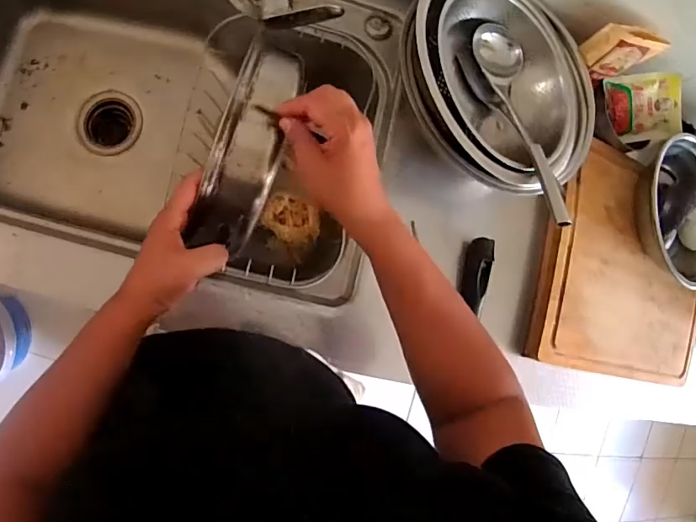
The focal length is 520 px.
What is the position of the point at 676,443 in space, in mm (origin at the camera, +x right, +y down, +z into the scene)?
(1628, 852, 2009)

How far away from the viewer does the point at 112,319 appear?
394mm

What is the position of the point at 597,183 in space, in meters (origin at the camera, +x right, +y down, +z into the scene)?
(0.384, -0.115, 0.713)

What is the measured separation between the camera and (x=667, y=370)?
0.771 meters

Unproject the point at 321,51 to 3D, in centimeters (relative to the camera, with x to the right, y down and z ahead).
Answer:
(-3.7, -36.0, 83.5)

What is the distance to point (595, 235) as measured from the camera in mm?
712

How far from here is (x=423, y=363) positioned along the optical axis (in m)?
0.435

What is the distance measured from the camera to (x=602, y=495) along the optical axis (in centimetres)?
187.7

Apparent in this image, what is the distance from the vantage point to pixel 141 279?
408 millimetres

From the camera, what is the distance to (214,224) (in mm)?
436

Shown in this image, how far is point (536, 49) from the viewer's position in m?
0.647

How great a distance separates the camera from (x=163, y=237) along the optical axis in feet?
1.381
